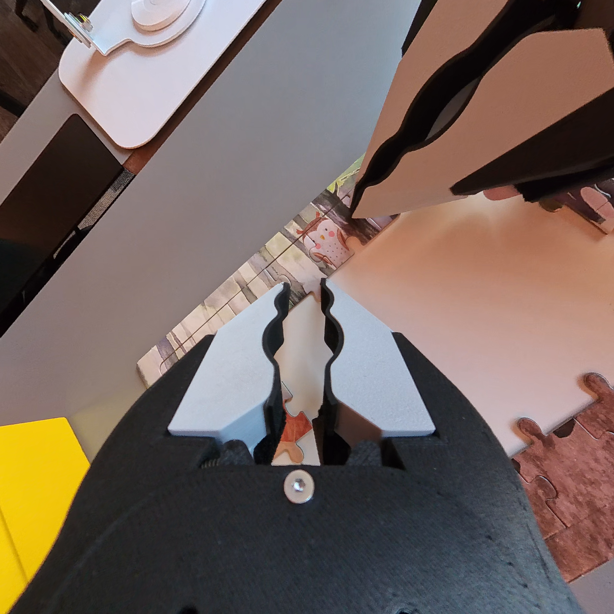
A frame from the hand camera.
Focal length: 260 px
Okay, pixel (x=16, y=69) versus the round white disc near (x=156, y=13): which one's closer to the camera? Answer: The round white disc near (x=156, y=13).
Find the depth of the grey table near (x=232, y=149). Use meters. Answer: ~0.186 meters.
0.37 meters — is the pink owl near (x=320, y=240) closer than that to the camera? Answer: Yes.
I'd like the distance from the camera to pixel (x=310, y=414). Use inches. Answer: ~5.8 inches.
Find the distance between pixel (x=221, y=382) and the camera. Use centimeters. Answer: ~7.6 centimeters.
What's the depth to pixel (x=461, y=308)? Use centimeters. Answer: ~13.2 centimeters.
